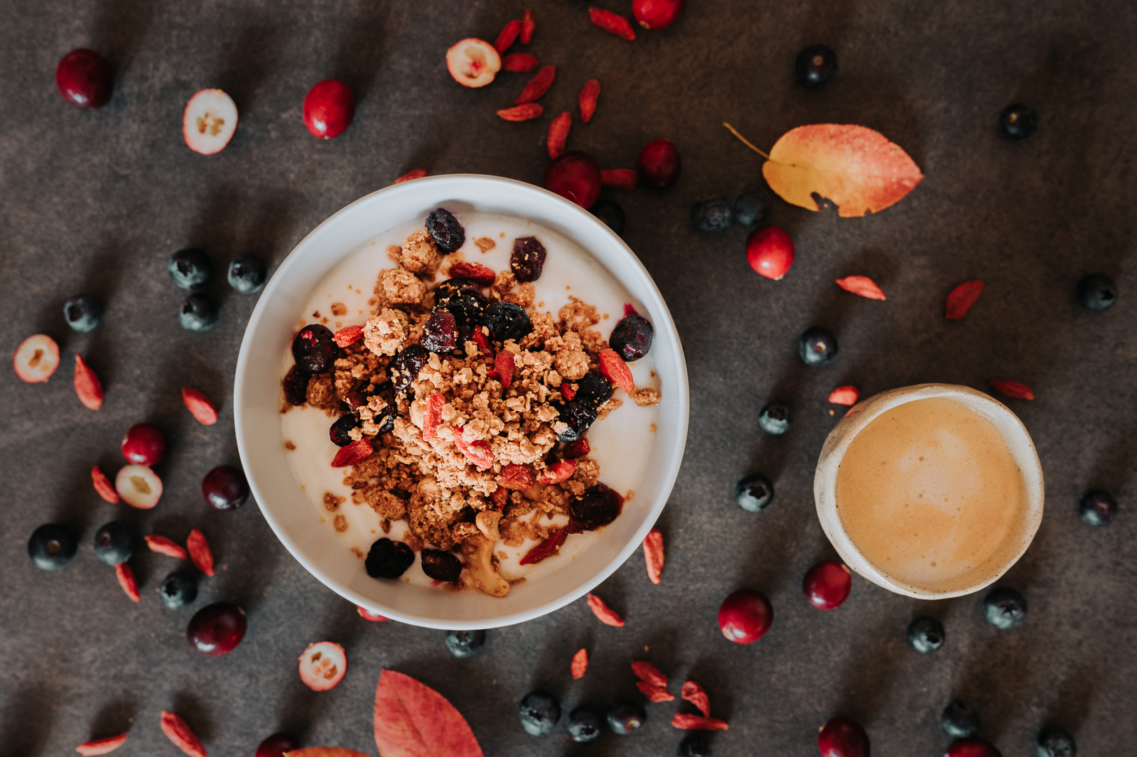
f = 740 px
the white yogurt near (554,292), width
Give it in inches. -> It measures about 4.9 in.
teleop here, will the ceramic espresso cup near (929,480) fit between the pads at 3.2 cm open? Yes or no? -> No.
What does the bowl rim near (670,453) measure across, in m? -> 0.143 m wide.
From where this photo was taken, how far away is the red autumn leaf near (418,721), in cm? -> Looks like 28.3 cm.
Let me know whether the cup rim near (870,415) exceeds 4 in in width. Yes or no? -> No.
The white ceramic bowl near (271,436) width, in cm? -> That'd be about 14.7 cm.
